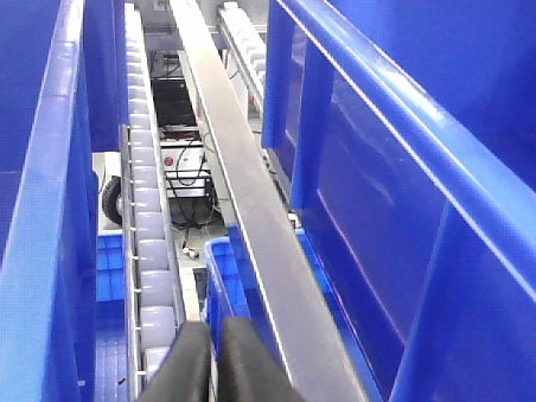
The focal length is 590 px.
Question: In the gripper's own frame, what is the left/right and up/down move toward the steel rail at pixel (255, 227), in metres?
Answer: 0.028 to the right, 0.072 down

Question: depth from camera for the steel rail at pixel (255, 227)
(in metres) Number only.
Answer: 0.368

